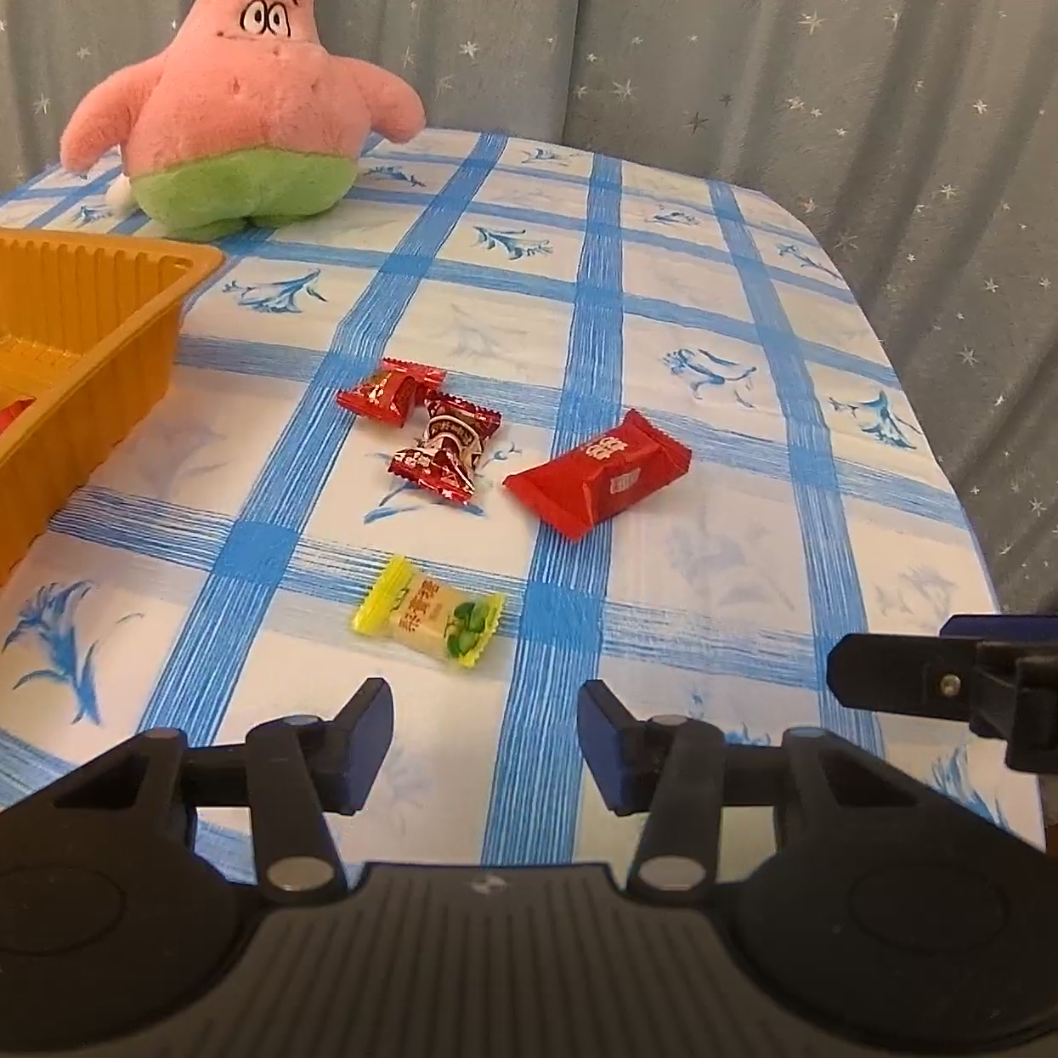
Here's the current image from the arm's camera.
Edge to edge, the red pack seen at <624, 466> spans 3 cm.
